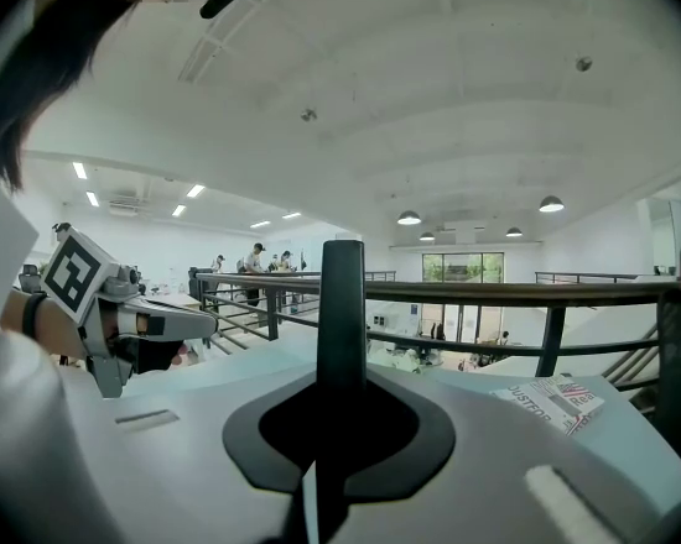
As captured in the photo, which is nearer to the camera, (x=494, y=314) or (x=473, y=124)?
(x=473, y=124)

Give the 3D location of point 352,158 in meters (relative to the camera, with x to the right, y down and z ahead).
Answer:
(0.227, -2.311, 3.433)

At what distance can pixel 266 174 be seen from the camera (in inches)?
98.12

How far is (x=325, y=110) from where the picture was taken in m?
2.260

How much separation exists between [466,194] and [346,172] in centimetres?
309.4

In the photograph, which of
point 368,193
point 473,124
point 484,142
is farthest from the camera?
point 368,193

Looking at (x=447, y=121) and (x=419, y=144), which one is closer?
(x=447, y=121)

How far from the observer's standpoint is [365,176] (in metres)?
3.983

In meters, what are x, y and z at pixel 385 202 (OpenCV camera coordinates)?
(1.280, -1.995, 5.006)

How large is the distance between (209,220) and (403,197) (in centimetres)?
548.0

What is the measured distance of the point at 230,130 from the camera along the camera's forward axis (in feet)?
6.109

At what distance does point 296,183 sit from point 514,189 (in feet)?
16.310

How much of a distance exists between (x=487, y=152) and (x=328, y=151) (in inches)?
120.80

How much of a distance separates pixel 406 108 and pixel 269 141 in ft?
6.930

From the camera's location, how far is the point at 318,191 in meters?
3.368

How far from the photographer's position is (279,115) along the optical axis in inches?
88.93

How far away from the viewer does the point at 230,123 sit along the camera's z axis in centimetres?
182.2

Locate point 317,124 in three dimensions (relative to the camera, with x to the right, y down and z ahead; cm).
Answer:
(-39.4, -241.9, 255.4)

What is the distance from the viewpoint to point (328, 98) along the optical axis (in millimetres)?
2033

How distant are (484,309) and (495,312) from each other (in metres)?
0.367

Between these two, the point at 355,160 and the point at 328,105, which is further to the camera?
the point at 355,160

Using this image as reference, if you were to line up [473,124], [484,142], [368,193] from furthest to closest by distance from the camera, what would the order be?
1. [368,193]
2. [484,142]
3. [473,124]

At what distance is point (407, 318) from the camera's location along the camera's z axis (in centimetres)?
628.2
